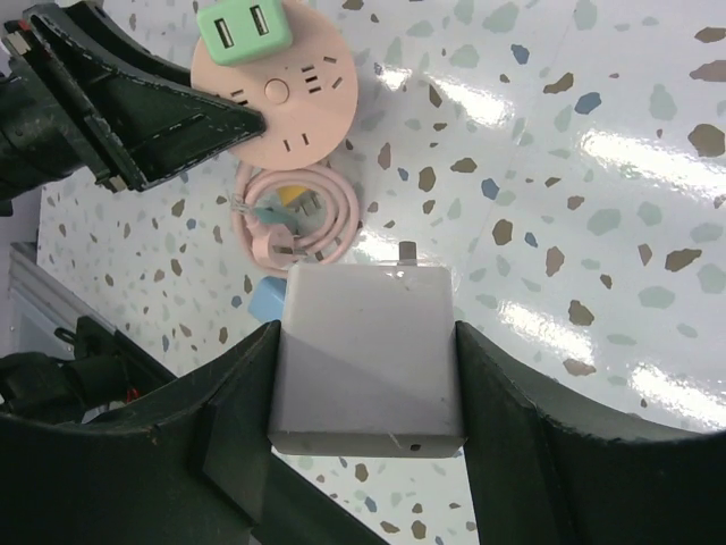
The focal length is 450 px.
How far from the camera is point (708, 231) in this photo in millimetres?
265

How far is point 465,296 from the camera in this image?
1.131ft

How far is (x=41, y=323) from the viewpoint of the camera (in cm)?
66.2

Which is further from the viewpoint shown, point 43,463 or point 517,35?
point 517,35

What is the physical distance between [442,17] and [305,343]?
0.960 feet

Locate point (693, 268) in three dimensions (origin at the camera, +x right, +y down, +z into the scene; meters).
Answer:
(0.198, -0.007, 0.271)

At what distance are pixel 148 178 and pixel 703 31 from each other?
13.10 inches

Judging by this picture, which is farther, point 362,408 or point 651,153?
point 651,153

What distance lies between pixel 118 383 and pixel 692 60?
0.629 meters

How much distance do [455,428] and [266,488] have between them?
0.434 meters

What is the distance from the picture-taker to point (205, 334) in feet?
1.627

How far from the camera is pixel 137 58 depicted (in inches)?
10.88

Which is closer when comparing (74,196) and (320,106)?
(320,106)

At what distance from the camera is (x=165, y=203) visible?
0.496 metres

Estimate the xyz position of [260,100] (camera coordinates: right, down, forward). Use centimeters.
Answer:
(-6.8, -10.9, 27.0)

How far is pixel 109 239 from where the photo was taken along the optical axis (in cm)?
55.8

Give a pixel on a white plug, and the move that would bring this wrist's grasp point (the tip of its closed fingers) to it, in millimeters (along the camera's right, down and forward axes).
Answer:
(365, 358), offset (0, 4, -27)

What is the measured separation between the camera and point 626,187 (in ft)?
0.924
